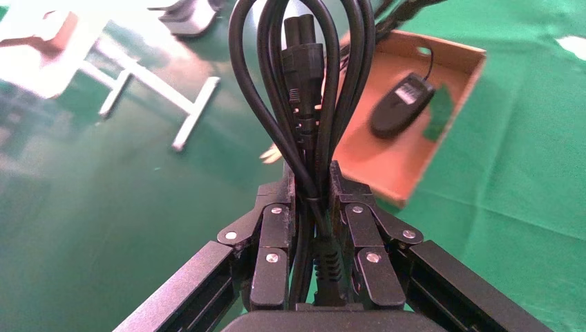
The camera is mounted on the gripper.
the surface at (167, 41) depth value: 78 cm
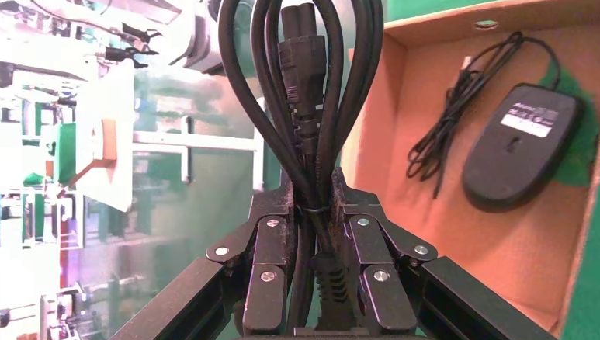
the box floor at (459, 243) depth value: 32 cm
